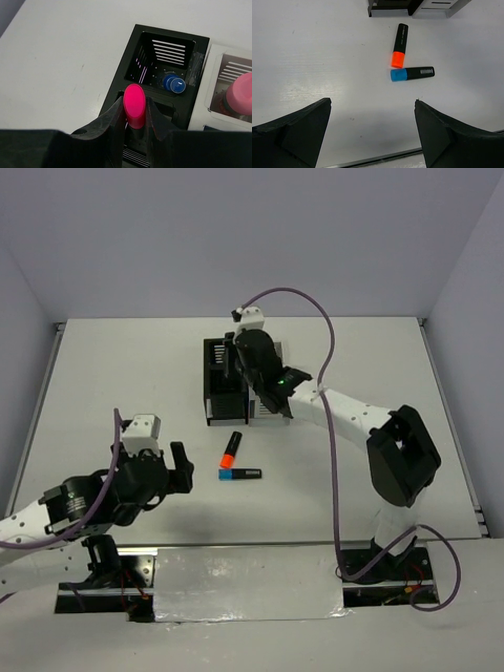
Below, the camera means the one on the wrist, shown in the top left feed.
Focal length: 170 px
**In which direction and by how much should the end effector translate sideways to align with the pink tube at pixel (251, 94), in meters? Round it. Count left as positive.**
-0.11

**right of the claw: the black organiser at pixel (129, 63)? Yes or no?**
No.

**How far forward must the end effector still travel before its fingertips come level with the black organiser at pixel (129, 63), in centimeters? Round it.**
8

